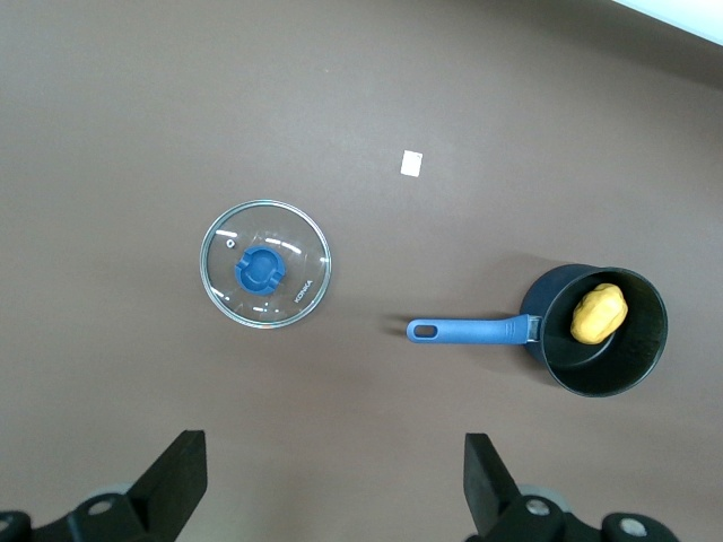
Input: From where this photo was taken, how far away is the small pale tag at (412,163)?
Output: 57.8 cm.
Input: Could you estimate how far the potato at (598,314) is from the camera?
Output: 57.7 cm.
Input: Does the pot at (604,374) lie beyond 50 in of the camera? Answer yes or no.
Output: No.
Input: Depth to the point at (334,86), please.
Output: 55.6 cm.
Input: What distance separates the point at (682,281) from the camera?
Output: 63.3 cm.
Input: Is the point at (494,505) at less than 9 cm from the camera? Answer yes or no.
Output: No.
